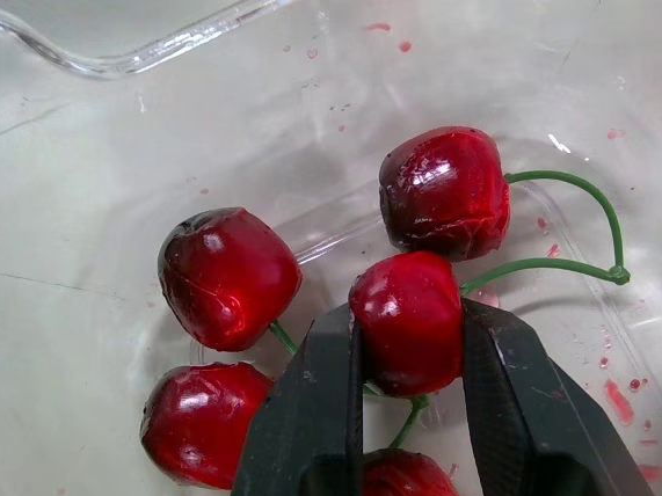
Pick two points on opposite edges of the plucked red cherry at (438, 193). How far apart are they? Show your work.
Real span: about 2.9 cm
Edges: (380, 197), (508, 190)
Apparent span = sqrt((508 - 380)^2 + (197 - 190)^2) = 128 px
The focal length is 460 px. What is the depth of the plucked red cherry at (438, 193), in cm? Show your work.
Distance from the camera = focal length * real span / apparent span = 460 * 2.9 / 128 = 10.4 cm
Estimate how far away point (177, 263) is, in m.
0.100
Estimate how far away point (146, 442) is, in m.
0.101
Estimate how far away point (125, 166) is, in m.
0.137
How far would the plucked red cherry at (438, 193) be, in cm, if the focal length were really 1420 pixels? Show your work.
Distance from the camera = focal length * real span / apparent span = 1420 * 2.9 / 128 = 32.2 cm
